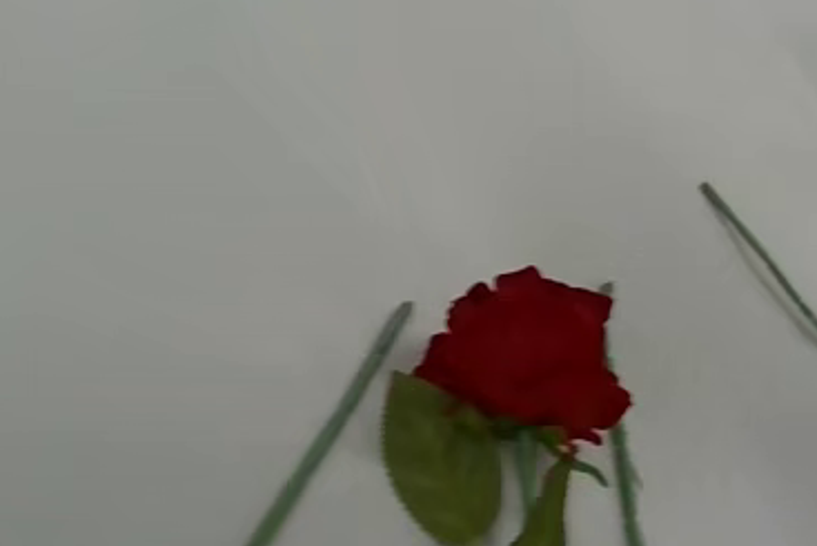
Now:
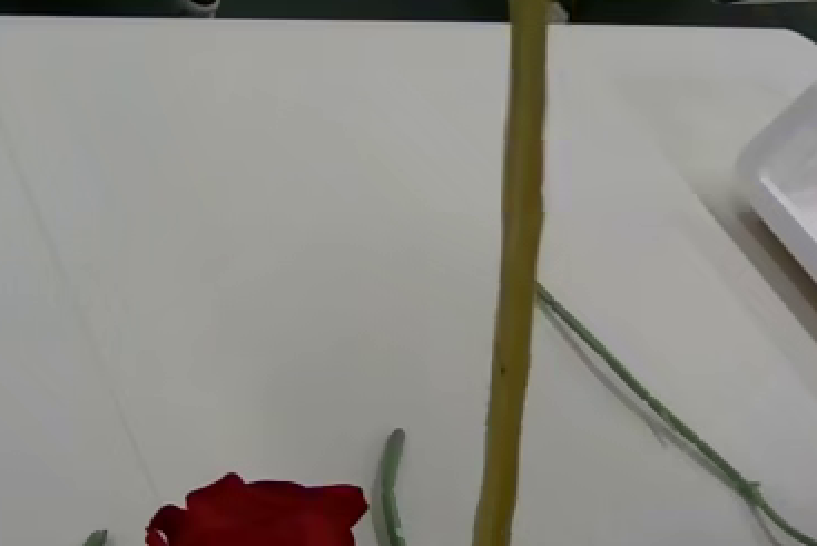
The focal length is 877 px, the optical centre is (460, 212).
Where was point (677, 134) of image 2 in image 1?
out of view
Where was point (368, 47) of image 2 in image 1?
out of view
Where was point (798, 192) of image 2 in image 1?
out of view
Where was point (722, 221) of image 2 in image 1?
out of view
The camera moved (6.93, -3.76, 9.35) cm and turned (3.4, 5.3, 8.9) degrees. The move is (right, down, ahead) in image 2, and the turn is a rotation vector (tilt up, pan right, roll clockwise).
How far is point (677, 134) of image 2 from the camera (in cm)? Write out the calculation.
In image 1: out of view, so can't triangulate
Estimated depth ≈ 68.6 cm
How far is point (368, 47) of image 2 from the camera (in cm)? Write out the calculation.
In image 1: out of view, so can't triangulate
Estimated depth ≈ 56.7 cm
